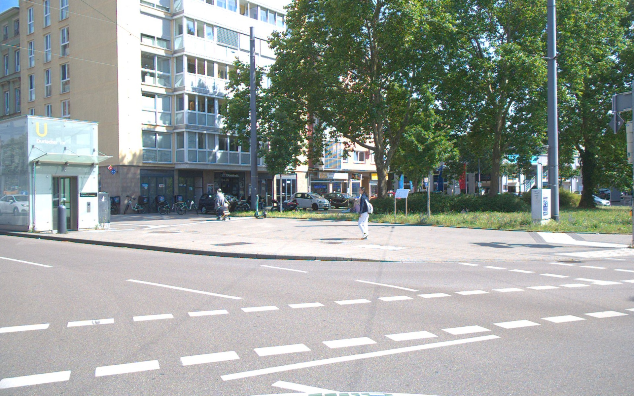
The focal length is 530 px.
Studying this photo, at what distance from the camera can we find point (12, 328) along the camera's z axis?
5911 mm

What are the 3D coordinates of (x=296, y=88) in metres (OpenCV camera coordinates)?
(-1.71, -6.65, 34.88)

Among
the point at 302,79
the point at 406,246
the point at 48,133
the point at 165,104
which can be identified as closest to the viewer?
the point at 406,246

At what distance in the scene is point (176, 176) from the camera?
133 feet

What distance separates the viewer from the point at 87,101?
3943 centimetres

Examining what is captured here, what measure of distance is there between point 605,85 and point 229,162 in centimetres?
2796

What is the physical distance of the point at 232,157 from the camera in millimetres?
43348

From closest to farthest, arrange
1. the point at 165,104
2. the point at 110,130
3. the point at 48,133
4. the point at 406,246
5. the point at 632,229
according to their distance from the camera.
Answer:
the point at 406,246, the point at 632,229, the point at 48,133, the point at 110,130, the point at 165,104

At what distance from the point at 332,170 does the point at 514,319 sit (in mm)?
49597

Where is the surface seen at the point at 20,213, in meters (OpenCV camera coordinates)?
(-11.61, 0.69, 20.54)

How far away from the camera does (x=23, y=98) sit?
46281 millimetres

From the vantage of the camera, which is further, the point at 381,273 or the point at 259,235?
the point at 259,235

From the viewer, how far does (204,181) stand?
1684 inches

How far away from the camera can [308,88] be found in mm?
38137

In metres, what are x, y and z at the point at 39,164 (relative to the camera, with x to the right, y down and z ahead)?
(-10.79, -1.09, 20.32)

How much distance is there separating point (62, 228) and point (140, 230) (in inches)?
114

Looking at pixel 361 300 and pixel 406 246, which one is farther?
pixel 406 246

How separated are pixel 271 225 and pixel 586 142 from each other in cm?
3026

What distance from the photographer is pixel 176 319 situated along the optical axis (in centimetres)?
628

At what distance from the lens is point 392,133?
4234 centimetres

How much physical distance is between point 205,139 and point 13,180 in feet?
67.8

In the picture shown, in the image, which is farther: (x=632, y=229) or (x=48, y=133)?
(x=48, y=133)

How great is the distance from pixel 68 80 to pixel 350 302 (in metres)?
41.6
